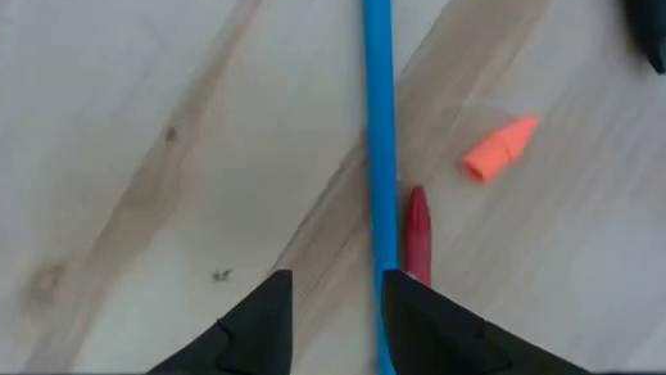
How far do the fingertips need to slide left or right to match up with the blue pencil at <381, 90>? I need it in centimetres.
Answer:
right by 1.2 centimetres
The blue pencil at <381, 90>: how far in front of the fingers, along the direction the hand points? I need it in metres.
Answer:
~0.021 metres
